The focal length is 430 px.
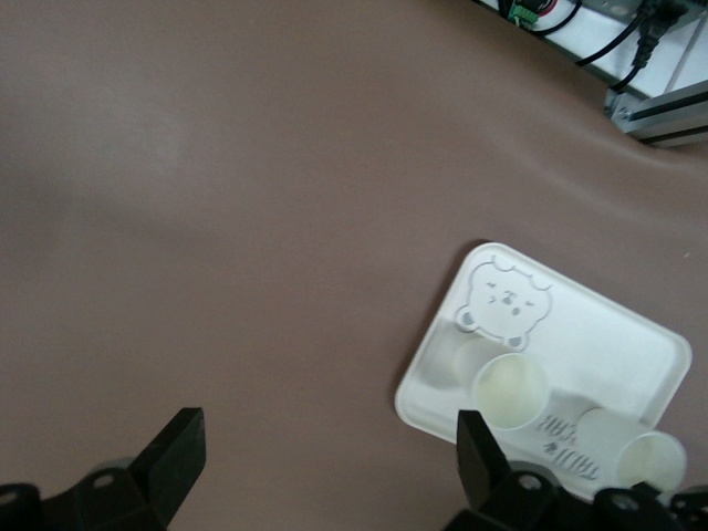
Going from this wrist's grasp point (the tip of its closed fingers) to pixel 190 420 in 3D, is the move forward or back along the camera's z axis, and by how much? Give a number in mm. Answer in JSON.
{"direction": "back", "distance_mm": 24}

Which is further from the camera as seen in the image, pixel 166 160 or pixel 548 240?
pixel 548 240

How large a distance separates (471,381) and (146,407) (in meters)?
0.342

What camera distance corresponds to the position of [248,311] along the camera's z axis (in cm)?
44.6

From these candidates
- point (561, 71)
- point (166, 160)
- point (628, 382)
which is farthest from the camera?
point (628, 382)

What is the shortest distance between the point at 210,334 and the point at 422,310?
0.225 m

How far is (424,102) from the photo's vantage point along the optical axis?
1.435ft

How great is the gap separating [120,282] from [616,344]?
0.551 meters

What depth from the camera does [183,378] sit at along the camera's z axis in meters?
0.447

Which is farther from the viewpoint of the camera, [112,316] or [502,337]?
[502,337]

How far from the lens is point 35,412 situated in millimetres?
436

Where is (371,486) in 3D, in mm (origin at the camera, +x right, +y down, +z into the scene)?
(16, 247, 488)

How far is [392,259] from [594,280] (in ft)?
0.774

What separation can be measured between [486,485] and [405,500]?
1.424 feet

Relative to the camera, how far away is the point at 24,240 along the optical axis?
413mm

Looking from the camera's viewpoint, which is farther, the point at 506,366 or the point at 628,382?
the point at 628,382

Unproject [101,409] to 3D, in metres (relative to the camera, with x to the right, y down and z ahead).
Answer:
(-0.267, 0.145, 0.442)

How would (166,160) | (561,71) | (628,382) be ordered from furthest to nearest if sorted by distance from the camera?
(628,382) > (561,71) > (166,160)

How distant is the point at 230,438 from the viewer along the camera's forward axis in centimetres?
46.2

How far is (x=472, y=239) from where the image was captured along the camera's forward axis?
1.516 feet

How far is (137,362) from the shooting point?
1.444ft

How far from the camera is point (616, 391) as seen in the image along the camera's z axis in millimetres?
505

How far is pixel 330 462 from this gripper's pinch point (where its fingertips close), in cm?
35.0

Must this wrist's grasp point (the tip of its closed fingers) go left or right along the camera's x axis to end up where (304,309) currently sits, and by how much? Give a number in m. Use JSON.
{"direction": "left", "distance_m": 0.045}

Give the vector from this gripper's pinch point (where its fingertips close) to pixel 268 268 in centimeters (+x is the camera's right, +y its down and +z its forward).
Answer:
(-8.2, -6.4, 27.8)

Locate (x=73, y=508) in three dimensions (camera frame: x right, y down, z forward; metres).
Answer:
(-0.066, 0.056, 0.099)

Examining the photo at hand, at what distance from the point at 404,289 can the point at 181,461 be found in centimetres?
34.6
